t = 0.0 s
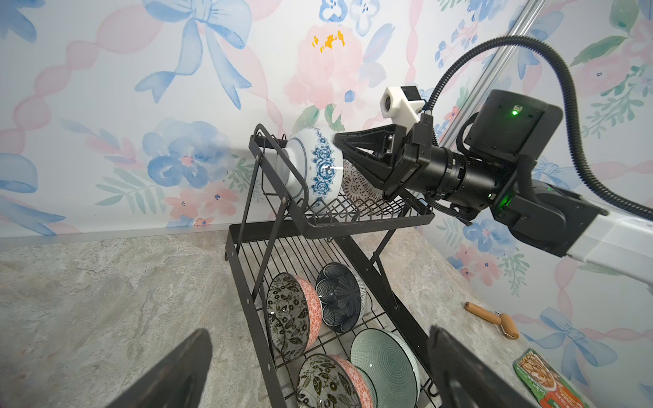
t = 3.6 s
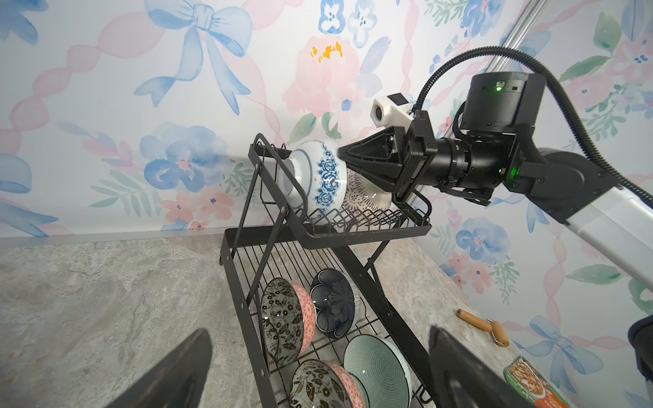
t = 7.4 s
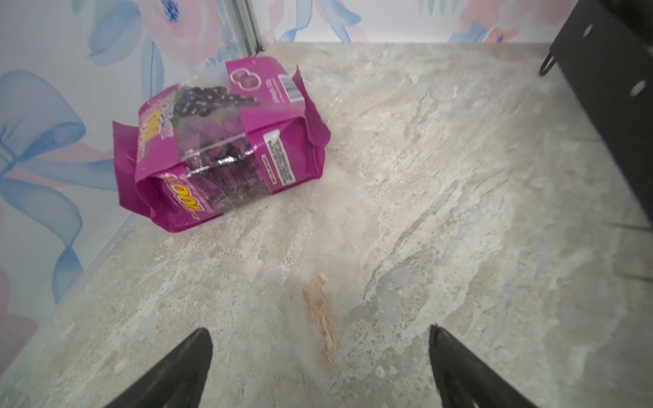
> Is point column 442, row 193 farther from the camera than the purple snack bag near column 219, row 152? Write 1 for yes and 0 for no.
1
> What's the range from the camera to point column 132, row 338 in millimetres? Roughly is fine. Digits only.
166
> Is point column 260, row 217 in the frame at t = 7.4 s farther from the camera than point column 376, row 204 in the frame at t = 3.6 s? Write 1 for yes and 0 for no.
0
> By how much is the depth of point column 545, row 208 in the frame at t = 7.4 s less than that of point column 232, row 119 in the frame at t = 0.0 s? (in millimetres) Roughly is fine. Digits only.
257
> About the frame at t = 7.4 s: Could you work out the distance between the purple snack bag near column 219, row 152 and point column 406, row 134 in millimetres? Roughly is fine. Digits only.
191
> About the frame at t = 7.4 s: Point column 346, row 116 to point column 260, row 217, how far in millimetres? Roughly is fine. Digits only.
158
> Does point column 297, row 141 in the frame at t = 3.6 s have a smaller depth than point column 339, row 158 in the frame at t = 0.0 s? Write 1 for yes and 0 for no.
0
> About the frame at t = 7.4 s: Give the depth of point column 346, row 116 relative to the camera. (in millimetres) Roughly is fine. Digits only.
279
